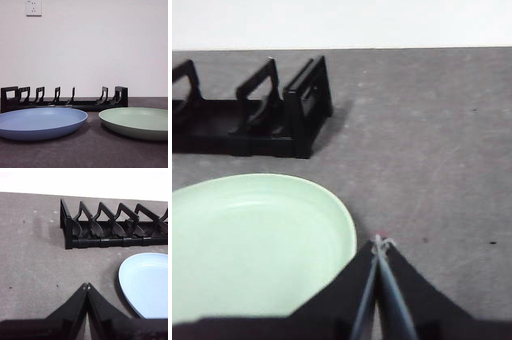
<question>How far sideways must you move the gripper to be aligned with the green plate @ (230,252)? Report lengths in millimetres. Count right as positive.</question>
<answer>-121</answer>
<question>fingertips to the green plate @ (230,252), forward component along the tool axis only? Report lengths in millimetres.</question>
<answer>137</answer>
